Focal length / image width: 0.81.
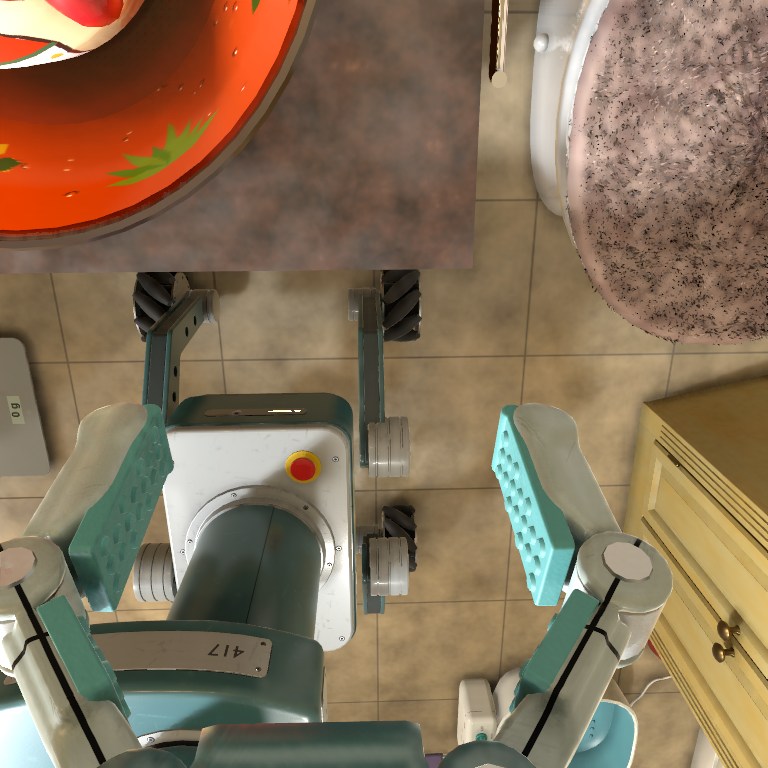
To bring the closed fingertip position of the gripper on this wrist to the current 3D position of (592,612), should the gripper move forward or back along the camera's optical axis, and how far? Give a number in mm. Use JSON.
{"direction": "back", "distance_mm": 37}

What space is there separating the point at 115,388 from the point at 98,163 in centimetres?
105.0

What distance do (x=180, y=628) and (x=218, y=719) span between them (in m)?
0.084

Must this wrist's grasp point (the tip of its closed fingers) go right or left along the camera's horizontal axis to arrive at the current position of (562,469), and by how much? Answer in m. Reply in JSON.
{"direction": "right", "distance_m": 0.039}

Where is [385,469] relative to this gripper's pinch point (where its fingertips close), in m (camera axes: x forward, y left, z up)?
(0.789, -0.012, -0.112)

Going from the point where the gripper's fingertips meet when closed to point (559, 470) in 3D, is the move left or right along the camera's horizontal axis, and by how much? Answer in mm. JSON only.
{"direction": "right", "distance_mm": 38}

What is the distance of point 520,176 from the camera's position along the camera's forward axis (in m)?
1.156

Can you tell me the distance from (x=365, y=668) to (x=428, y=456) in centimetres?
59.9

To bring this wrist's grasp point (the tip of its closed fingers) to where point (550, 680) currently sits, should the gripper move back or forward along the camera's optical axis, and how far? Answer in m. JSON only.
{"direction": "back", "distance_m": 0.044}

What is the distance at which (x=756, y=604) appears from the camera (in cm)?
94.2

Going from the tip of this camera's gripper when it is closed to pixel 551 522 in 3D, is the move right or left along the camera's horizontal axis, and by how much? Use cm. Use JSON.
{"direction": "right", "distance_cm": 3.5}

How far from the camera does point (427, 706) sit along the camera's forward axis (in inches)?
63.25

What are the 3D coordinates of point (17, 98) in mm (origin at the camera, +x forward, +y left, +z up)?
(326, 190, 148)

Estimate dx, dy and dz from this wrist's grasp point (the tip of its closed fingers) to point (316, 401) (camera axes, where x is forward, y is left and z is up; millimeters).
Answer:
(773, 86, -13)

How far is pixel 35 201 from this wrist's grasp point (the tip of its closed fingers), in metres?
0.258

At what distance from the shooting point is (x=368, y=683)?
5.160 ft

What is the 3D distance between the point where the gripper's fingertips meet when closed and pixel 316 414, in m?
0.735

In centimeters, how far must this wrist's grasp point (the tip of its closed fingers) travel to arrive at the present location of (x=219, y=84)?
24.6

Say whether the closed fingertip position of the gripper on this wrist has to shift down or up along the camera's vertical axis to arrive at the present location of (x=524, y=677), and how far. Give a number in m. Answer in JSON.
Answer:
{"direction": "down", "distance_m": 0.024}

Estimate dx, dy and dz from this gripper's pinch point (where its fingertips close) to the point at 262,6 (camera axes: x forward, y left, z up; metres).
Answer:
(0.166, 0.045, 0.182)
